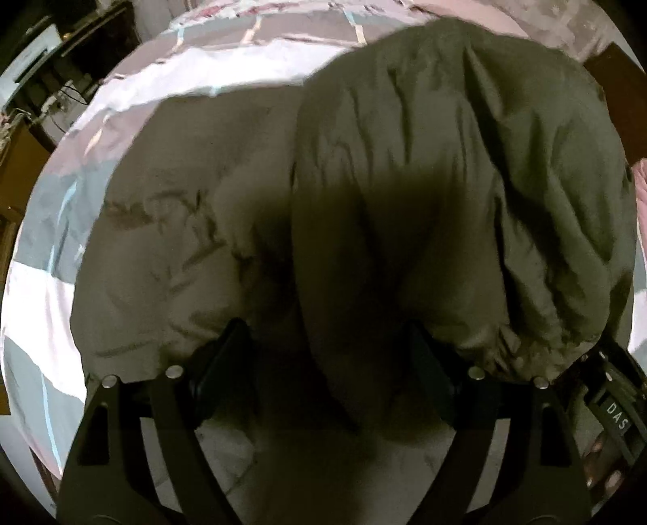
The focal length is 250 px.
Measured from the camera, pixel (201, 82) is 21.6 centimetres away.
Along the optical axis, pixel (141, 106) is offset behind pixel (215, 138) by 4.8 centimetres.
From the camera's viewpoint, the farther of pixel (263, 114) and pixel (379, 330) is pixel (263, 114).
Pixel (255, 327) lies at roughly 10.9 centimetres from the camera.
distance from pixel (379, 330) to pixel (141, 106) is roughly 35.6 centimetres
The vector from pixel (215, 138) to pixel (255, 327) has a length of 13.9 centimetres.
